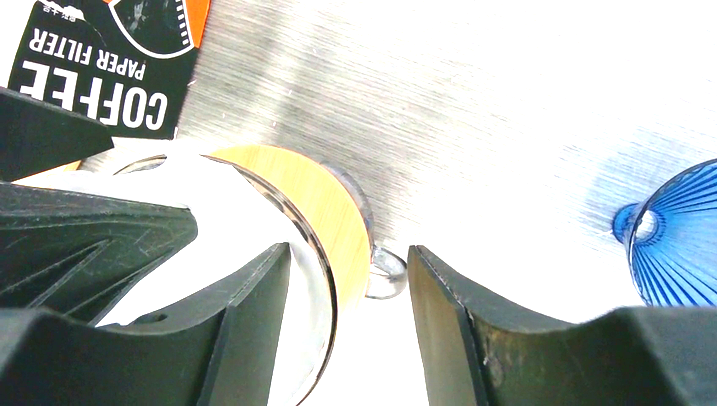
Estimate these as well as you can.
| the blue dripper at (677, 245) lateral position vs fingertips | right by 0.209 m |
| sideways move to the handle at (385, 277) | right by 0.022 m |
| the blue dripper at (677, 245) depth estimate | 0.230 m |
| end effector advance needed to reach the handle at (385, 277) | 0.023 m |
